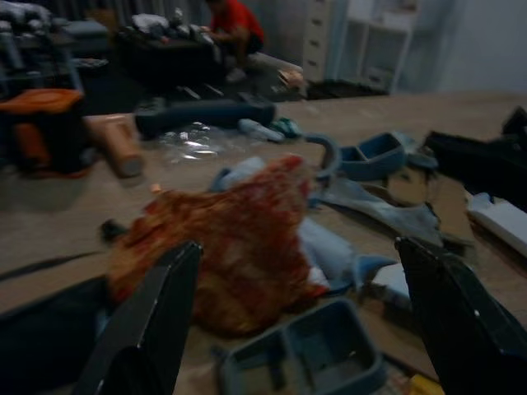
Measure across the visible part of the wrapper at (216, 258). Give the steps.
True size ≈ 10.1 cm
Edge pixels: (199, 192), (236, 336)
Apparent size = √((236 - 199)² + (336 - 192)²) = 149 px
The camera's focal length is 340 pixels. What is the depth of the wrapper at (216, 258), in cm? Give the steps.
Depth = focal length · true size / apparent size = 340 · 10.1 / 149 = 23.0 cm
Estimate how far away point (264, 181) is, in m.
0.225
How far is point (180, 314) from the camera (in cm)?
8.5
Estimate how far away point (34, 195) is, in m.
0.341
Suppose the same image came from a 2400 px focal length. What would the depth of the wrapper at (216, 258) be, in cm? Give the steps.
Depth = focal length · true size / apparent size = 2400 · 10.1 / 149 = 162.7 cm
